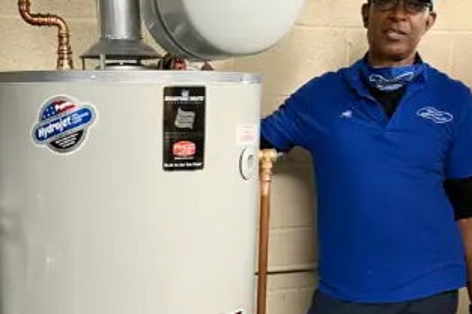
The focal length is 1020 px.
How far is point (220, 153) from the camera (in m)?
2.228
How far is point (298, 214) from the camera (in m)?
3.100
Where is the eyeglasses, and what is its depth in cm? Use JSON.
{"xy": [400, 2], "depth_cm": 269.0}
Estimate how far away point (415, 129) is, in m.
2.719
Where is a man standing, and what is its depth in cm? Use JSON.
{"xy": [379, 277], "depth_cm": 277.0}
